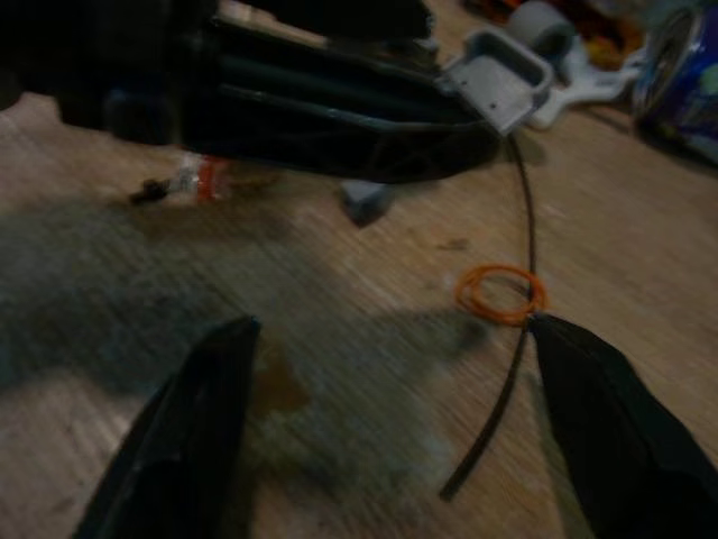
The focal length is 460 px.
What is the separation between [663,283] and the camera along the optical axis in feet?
0.492

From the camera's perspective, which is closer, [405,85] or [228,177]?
[405,85]

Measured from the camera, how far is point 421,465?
100 mm

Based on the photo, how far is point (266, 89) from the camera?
8.6 cm

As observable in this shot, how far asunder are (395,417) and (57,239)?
0.108 meters

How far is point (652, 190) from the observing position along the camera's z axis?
193 millimetres

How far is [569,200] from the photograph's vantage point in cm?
17.9

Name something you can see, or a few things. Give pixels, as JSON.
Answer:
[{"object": "orange rubber band", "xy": [500, 293]}, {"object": "thin cable", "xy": [511, 376]}]

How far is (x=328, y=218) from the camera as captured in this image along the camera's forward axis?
0.500ft

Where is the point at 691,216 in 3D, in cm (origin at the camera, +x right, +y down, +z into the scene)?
(13.2, -1.9, 18.2)

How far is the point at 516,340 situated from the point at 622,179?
0.113m

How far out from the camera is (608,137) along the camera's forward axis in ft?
0.727

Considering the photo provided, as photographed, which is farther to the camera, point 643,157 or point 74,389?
point 643,157

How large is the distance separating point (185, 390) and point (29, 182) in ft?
0.379

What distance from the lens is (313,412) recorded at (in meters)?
0.105

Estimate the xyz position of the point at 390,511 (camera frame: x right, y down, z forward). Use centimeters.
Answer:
(0.6, 5.1, 9.3)

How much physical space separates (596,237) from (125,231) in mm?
158
